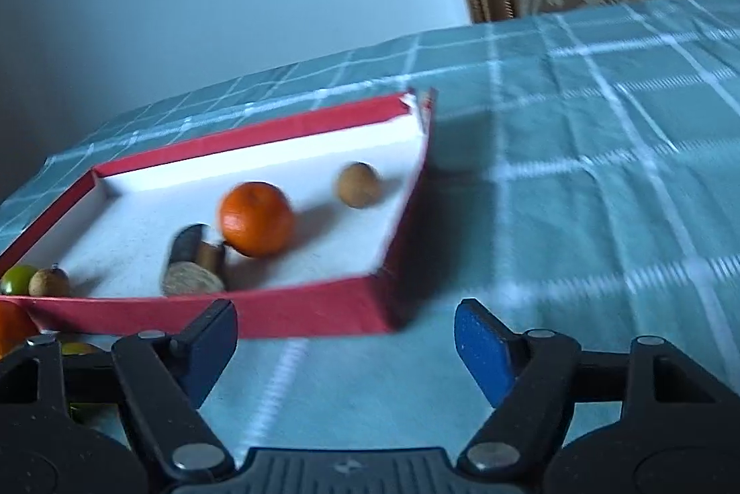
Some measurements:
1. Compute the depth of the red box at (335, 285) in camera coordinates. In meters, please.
about 0.195 m
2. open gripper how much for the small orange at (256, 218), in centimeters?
about 4.3 cm
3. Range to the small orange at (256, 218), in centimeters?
about 27.3 cm
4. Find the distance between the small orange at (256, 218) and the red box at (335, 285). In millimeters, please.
about 93 mm
